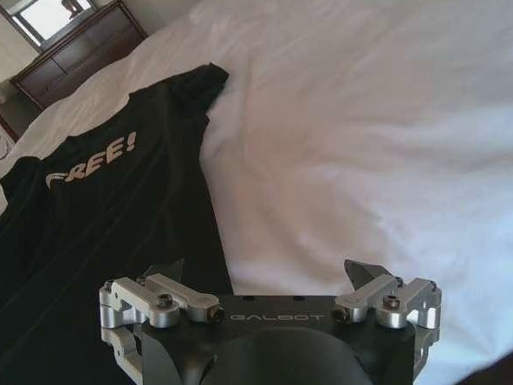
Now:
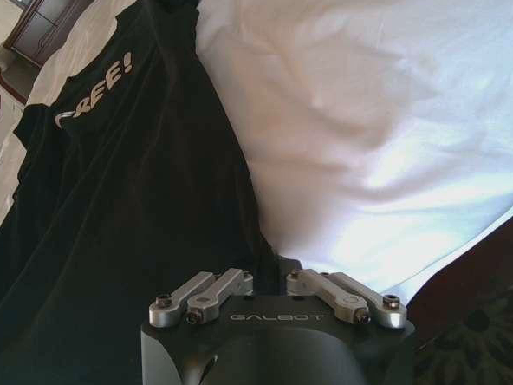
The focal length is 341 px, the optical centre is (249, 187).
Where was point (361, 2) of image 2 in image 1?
[352, 162]
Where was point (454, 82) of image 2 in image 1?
[423, 254]
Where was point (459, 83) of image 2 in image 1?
[427, 256]
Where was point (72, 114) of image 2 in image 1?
[64, 176]
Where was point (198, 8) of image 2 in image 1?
[208, 114]
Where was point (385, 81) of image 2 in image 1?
[365, 237]
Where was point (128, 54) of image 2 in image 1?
[134, 133]
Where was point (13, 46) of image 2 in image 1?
[19, 83]
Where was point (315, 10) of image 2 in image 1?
[312, 156]
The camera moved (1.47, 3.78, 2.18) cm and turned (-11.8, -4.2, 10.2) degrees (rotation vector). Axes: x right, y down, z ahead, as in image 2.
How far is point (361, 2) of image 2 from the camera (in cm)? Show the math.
Match in image 1: (352, 162)
Lens distortion: small
Without the rotation = (352, 162) rotated by (11.8, 4.2, -10.2) degrees = (372, 66)
Shift in y = 66 − 2 = 64 px
Pixels from centre = 66 − 187 = -121 px
Depth = (focal length × move down − pixels from centre × move ahead) / shift = (341 × 3.78 − (-121) × 2.18) / 64 = (1288.98 − (-263.78)) / 64 = 1552.76 / 64 = 24.3 cm
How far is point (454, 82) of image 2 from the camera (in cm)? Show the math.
Match in image 1: (423, 254)
Lens distortion: small
Without the rotation = (423, 254) rotated by (11.8, 4.2, -10.2) degrees = (457, 150)
Shift in y = 150 − 82 = 68 px
Pixels from centre = 150 − 187 = -37 px
Depth = (focal length × move down − pixels from centre × move ahead) / shift = (341 × 3.78 − (-37) × 2.18) / 68 = (1288.98 − (-80.66)) / 68 = 1369.64 / 68 = 20.1 cm
